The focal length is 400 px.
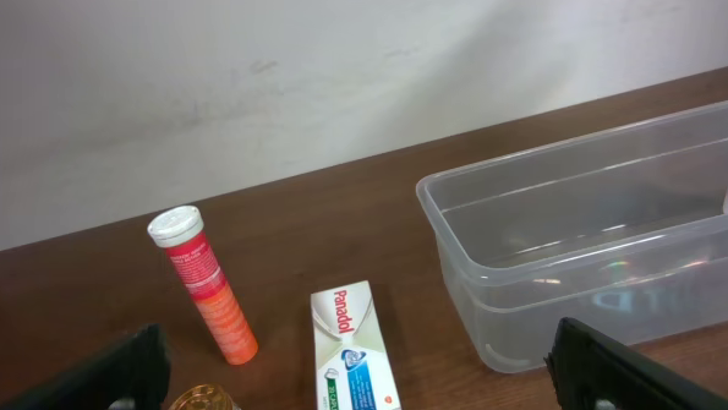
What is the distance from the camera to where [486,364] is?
0.276 metres

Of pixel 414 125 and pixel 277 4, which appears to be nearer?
pixel 277 4

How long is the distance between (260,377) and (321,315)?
0.217 feet

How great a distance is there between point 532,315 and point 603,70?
1.851 ft

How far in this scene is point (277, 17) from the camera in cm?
52.4

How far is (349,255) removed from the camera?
0.420 meters

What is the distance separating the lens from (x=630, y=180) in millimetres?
340

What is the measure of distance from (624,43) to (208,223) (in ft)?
2.249

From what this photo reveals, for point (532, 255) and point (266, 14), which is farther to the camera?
point (266, 14)

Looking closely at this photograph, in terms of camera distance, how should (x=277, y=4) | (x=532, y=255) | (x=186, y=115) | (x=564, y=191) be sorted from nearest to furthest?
(x=564, y=191), (x=532, y=255), (x=277, y=4), (x=186, y=115)

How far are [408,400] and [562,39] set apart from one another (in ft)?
1.880

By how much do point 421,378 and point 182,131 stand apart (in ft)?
1.580

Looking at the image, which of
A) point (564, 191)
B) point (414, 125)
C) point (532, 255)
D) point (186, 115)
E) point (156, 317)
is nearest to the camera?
point (564, 191)

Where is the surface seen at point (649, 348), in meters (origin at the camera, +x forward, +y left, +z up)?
(0.263, -0.190, -0.096)

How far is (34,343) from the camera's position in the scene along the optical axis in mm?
399

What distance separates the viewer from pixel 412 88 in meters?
0.597

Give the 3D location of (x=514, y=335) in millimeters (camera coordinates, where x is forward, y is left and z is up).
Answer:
(244, -92, -80)

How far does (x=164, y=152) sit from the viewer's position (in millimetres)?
584

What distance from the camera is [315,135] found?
608 millimetres

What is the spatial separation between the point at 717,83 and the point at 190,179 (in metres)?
0.831

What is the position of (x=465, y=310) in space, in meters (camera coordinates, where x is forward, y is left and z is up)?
(0.278, -0.071, -0.074)

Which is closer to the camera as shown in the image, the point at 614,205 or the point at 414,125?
the point at 614,205

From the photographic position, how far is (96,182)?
58.9 cm
